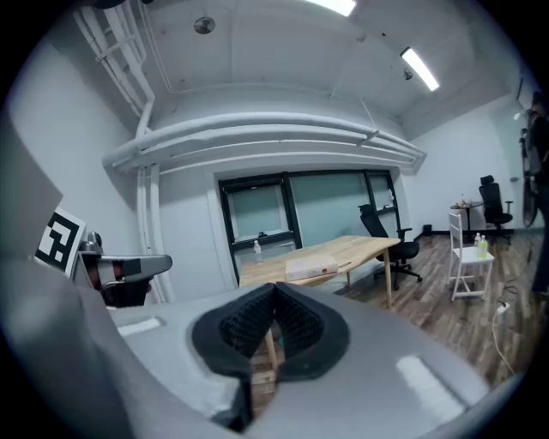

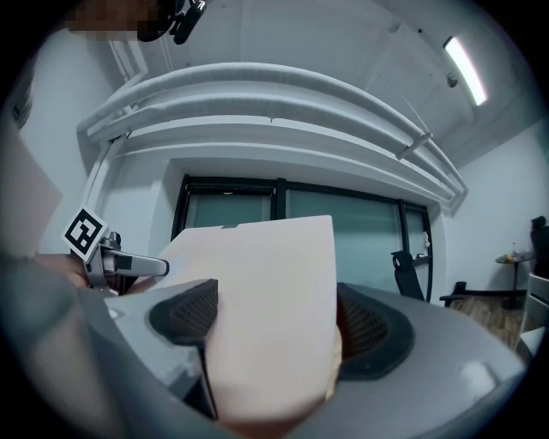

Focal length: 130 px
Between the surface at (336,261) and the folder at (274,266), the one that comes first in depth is the folder at (274,266).
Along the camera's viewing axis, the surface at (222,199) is 3.8 ft out.
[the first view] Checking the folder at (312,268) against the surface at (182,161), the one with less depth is the folder at (312,268).
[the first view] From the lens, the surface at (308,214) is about 6.4 ft away.
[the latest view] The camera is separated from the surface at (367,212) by 4.5 ft.
